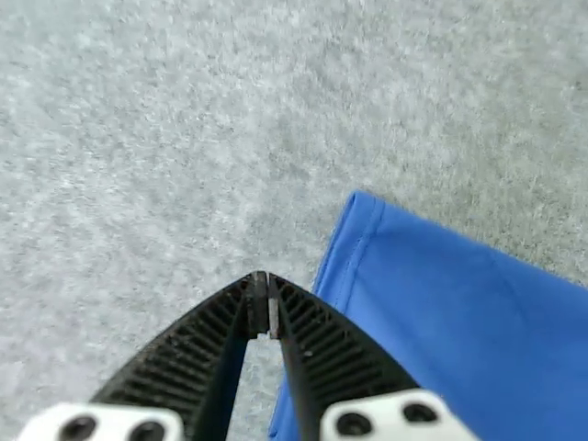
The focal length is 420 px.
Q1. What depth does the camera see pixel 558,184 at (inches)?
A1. 9.4 inches

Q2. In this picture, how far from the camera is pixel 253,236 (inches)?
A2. 9.4 inches

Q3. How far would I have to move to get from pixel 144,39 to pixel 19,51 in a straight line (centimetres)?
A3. 7.6 centimetres

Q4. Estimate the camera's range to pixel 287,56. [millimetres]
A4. 242 millimetres

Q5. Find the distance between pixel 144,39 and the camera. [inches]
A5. 9.7 inches

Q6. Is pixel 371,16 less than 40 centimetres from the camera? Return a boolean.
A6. true

